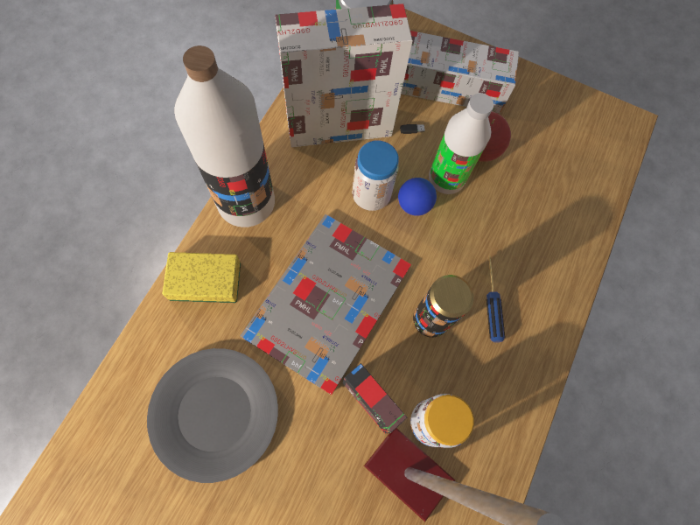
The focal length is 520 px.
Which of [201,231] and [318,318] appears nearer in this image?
[318,318]

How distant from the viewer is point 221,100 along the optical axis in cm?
52.6

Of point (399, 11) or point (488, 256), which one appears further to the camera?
point (488, 256)

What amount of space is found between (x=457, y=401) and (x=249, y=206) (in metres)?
0.372

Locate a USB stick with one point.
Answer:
(411, 129)

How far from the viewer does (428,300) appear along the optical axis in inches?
24.66

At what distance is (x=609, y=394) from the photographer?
4.819 ft

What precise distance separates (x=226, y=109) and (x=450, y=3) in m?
1.667

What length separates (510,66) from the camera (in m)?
0.801

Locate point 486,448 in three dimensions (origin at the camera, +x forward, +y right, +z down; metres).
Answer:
(0.687, 0.181, 0.247)

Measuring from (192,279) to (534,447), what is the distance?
1.689 feet

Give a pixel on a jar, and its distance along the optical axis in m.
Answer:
(374, 175), 0.688 m

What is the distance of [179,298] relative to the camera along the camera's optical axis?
2.356 ft

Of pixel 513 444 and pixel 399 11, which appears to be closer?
pixel 399 11

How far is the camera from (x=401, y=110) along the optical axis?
0.853 meters

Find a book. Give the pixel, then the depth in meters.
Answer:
[326, 303], 0.729 meters

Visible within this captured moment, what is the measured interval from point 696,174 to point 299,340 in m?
1.635

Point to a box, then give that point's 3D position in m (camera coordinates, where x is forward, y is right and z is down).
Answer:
[458, 71], at (0.794, 0.168, -0.294)

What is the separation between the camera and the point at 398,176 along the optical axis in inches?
32.00

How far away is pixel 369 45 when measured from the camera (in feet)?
2.067

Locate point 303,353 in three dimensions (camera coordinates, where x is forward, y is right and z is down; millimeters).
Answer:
(704, -64, 125)
